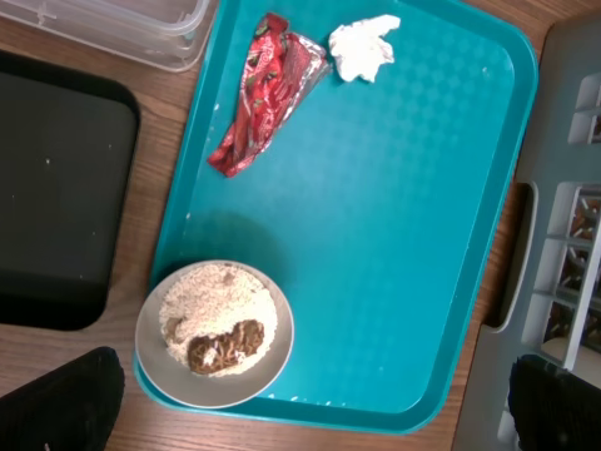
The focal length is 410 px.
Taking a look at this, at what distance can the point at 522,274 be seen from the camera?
0.384m

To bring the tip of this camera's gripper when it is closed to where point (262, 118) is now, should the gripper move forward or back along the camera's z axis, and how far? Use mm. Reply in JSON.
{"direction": "forward", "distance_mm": 238}

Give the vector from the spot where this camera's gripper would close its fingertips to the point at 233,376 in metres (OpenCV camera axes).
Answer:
(-0.059, 0.092, 0.247)

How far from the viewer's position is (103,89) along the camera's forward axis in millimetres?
320

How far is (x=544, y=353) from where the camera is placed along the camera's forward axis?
0.347m

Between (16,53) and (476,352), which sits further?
(476,352)

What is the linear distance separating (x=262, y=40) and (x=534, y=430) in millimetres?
327

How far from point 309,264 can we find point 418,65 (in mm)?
211

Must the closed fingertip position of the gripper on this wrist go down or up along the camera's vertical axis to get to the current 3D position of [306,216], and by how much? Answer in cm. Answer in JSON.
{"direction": "up", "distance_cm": 4.2}

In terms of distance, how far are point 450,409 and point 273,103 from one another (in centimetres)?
35.9

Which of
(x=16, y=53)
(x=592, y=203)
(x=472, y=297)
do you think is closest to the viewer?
(x=16, y=53)

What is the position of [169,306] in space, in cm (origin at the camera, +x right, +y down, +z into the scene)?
(-10.9, 6.7, 34.3)

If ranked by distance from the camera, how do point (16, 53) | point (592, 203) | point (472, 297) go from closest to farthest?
point (16, 53), point (592, 203), point (472, 297)

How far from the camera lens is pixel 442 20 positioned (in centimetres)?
37.4

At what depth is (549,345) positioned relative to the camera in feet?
1.153

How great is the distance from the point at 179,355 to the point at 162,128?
0.187 meters

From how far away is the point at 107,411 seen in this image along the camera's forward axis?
0.091m

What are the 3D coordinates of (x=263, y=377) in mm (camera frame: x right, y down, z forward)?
(-30, 125, 334)

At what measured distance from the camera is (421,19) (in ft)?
1.214

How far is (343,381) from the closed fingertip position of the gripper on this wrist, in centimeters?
32.6

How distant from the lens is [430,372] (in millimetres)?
415

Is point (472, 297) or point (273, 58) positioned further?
point (472, 297)

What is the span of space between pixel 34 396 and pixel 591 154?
412 millimetres

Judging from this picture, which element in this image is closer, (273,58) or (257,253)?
(273,58)

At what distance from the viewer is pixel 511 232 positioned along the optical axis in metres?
0.415

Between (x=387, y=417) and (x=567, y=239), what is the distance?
9.54 inches

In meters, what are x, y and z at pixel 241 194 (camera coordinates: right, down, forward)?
(-0.051, -0.027, 0.355)
